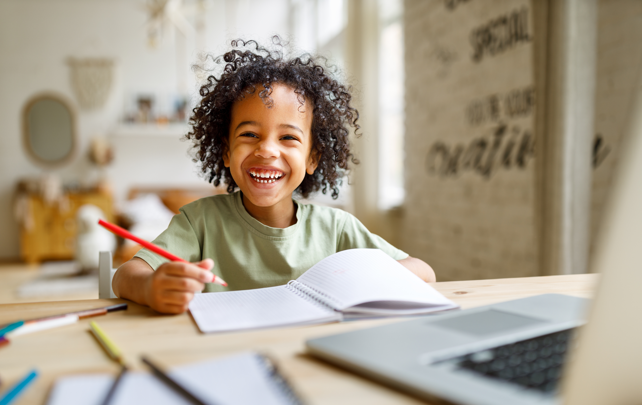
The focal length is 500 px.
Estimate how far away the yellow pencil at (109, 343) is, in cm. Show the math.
Opposite edges: (90, 325), (125, 364)
Actual span across the line of sight ~ 5.1 cm
Span in the image = sqrt((125 - 90)**2 + (364 - 325)**2) = 52 px
Depth = focal length * actual span / span in the image = 500 * 5.1 / 52 = 49.0 cm
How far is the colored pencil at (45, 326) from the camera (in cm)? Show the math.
Opposite edges: (6, 334), (78, 316)
Actual span across the line of sight ~ 8.2 cm
Span in the image = sqrt((78 - 6)**2 + (334 - 316)**2) = 74 px
Depth = focal length * actual span / span in the image = 500 * 8.2 / 74 = 55.4 cm
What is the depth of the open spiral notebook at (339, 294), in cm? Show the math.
Opposite edges: (189, 309), (435, 289)
Actual span across the line of sight ~ 31.2 cm
Span in the image = sqrt((435 - 189)**2 + (309 - 289)**2) = 247 px
Depth = focal length * actual span / span in the image = 500 * 31.2 / 247 = 63.2 cm
